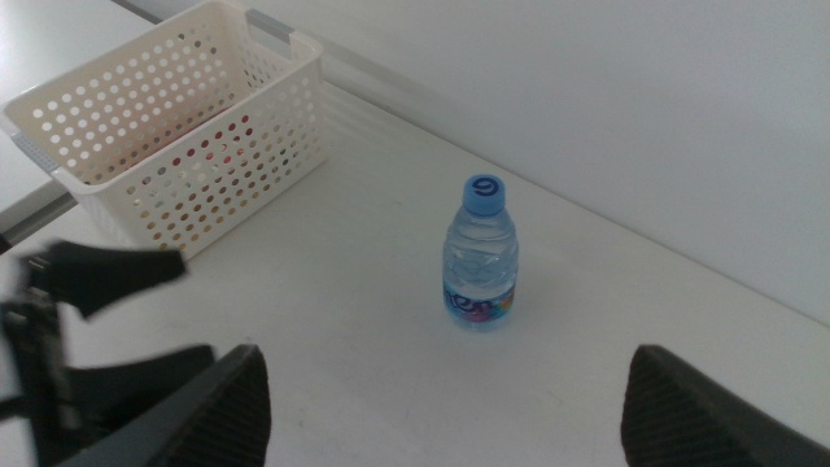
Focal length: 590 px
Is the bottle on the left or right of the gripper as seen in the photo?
Right.
